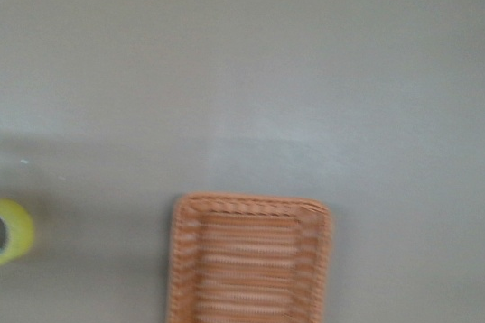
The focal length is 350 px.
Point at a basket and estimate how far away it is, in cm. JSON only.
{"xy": [248, 254], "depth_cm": 60.6}
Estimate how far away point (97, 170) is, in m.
0.600
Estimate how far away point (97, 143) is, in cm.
59.5
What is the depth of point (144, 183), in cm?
60.1
